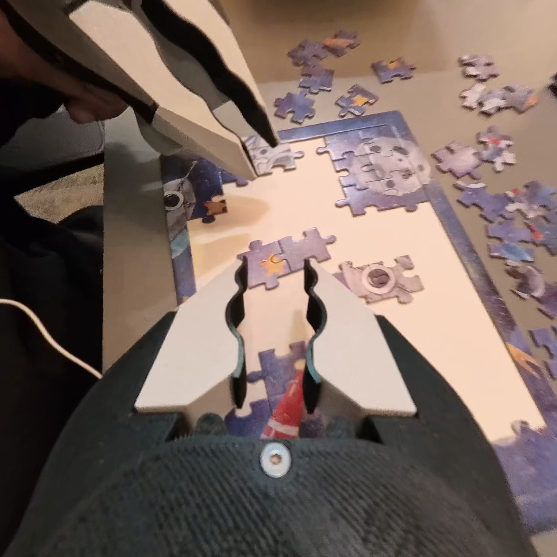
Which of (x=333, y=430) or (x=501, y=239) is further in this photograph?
(x=501, y=239)

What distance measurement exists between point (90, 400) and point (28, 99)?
0.231 metres

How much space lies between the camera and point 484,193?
206 millimetres

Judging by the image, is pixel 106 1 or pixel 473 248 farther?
pixel 473 248

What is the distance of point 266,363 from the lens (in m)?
0.161

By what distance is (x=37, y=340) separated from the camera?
0.518 ft

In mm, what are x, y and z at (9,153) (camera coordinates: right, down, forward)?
(-265, -122, 253)

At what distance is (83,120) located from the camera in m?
0.166

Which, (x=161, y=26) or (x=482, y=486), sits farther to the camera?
(x=161, y=26)

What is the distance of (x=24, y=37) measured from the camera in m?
0.104

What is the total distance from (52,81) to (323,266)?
0.626ft

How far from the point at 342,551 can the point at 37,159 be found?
0.364 metres

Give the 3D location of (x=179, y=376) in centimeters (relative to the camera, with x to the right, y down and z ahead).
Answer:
(-2.7, 2.7, 7.0)

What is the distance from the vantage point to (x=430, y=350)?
0.539ft

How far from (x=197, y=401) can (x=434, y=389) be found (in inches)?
2.42

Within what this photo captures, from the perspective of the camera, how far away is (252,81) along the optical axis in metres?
0.156

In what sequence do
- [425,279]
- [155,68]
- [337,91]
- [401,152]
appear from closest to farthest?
[155,68] → [425,279] → [401,152] → [337,91]

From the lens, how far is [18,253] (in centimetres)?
18.5

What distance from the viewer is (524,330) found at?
170 mm

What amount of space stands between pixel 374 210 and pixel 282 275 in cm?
9.2

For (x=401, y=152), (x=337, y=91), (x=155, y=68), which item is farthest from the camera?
(x=337, y=91)

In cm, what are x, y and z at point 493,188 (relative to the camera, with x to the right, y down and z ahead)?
(17.4, -7.3, 20.9)

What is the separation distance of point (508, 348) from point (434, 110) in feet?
0.693
